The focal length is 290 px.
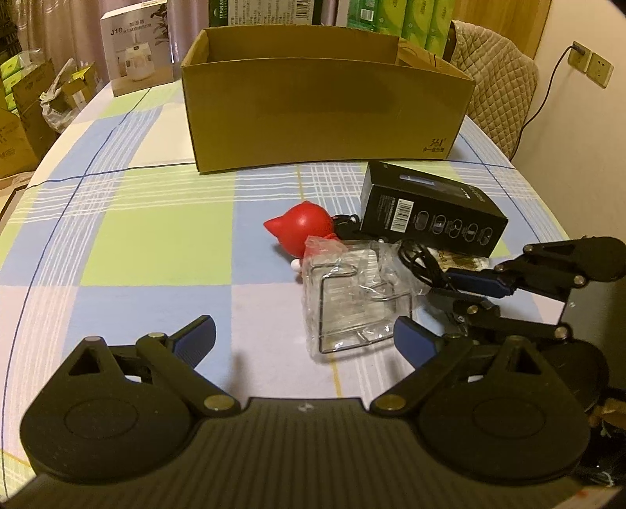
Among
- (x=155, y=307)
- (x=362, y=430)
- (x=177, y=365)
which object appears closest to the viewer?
(x=362, y=430)

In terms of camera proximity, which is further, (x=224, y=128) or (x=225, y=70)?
(x=224, y=128)

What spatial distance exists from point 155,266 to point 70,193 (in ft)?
0.647

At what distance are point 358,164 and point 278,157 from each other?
9.9cm

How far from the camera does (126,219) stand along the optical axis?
0.260m

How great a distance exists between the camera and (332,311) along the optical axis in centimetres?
18.4

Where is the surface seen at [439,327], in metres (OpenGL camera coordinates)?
(0.108, -0.064, -0.212)

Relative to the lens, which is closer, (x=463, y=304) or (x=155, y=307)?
(x=463, y=304)

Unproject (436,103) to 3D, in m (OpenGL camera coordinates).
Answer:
(0.155, 0.171, -0.291)

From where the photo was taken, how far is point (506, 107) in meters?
0.695

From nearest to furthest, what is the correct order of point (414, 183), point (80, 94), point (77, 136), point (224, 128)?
point (414, 183)
point (224, 128)
point (77, 136)
point (80, 94)

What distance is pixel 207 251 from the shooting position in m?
0.245

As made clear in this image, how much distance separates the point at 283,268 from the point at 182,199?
0.448 ft

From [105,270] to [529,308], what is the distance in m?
0.410

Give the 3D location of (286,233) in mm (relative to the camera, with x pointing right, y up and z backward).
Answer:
(-15, 11, -222)

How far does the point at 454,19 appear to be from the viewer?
0.525 meters

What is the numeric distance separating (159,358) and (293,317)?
0.142 m

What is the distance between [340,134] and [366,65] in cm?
8.5

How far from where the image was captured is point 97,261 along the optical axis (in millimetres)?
224

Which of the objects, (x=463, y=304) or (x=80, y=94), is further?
(x=80, y=94)

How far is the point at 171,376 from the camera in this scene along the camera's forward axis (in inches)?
2.69

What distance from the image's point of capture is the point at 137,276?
220mm

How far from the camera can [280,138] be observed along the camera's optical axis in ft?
0.974
